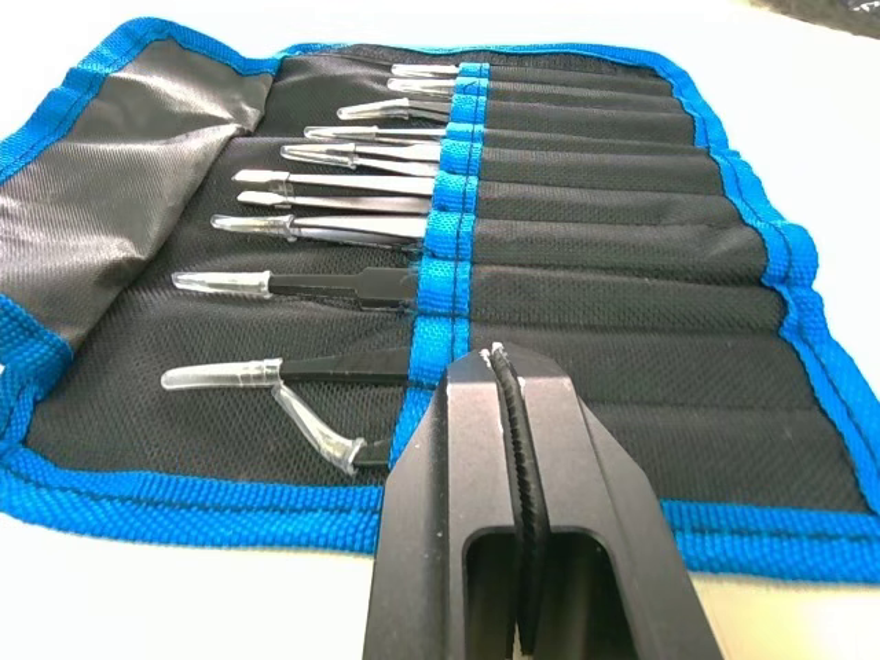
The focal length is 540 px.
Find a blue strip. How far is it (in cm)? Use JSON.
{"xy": [792, 543], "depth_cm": 9.3}
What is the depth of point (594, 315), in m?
0.131
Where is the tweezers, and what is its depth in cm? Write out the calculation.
Pixel: (377, 288)
Edges: (178, 288), (417, 288)
Apparent size = 417 - 178 = 239 px
Real size: about 6.2 cm
Depth = focal length * real size / apparent size = 540 * 6.2 / 239 = 14.0 cm
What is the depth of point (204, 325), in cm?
12.9
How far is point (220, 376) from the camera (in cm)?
11.7
